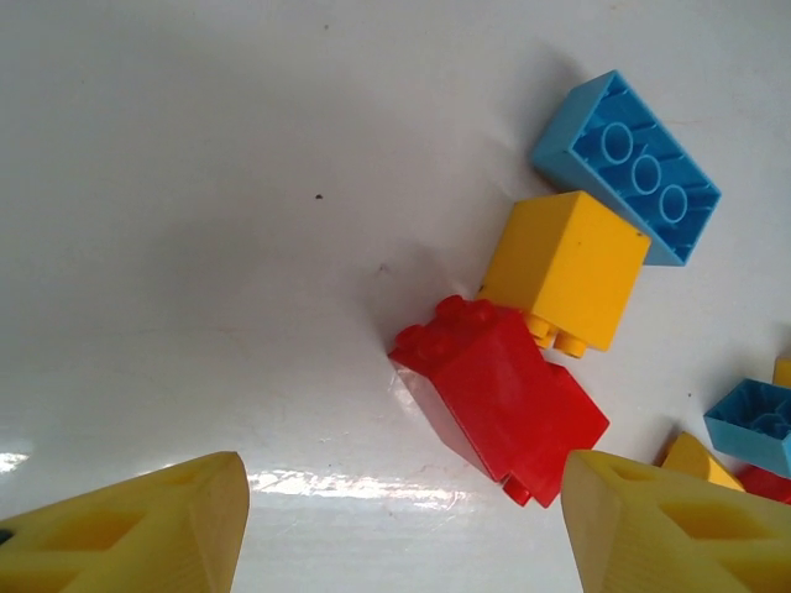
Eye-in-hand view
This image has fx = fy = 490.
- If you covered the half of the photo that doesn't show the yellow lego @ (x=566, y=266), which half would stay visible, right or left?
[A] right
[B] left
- A
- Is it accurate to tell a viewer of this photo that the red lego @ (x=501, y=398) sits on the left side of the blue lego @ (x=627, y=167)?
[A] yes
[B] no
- A
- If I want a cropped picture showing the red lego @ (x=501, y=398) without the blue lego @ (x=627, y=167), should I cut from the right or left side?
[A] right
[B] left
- A
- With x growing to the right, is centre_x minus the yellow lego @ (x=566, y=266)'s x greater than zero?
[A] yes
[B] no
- B
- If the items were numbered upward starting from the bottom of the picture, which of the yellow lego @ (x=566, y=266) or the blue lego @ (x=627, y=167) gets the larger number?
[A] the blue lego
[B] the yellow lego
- A
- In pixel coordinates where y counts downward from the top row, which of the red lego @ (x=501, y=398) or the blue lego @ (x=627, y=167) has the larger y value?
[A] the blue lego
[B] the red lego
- B
